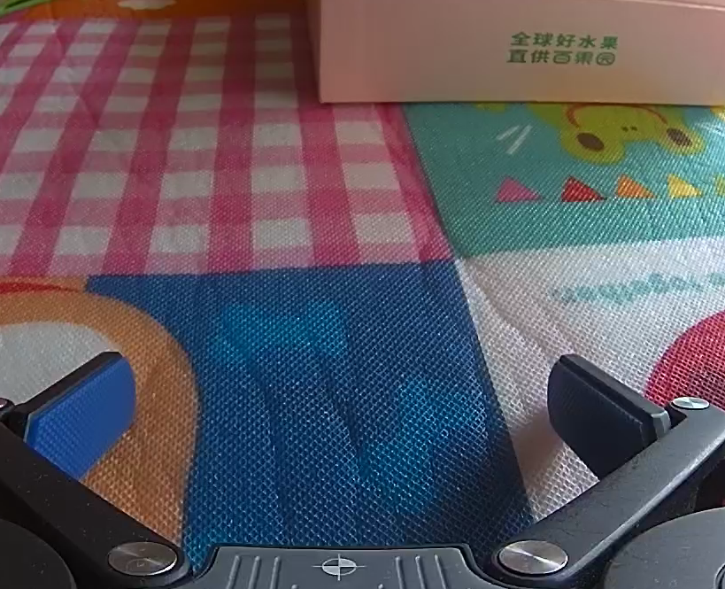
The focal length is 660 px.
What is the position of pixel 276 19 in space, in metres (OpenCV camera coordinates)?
(-0.044, -0.141, 0.319)

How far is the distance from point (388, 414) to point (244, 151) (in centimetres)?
11.9

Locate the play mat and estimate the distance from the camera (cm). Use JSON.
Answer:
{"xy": [300, 189], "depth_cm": 21.5}

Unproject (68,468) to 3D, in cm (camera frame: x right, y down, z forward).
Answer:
(-5.2, 3.3, 10.8)

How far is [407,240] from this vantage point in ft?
0.66

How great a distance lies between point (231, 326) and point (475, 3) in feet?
0.49

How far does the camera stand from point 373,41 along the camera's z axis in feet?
0.77

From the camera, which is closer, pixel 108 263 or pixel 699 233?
pixel 108 263

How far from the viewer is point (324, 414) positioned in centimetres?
15.5

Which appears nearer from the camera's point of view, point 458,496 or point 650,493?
point 650,493

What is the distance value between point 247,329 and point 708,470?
120mm

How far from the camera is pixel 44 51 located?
0.916ft

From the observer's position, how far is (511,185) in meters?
0.22

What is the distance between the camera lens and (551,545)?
2.67 inches

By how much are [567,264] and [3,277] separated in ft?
0.56

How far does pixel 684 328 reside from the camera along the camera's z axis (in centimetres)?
17.7

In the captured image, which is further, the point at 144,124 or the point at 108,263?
the point at 144,124

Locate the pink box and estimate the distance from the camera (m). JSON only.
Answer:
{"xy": [530, 38], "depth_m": 0.241}

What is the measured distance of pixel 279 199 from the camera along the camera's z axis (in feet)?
0.69
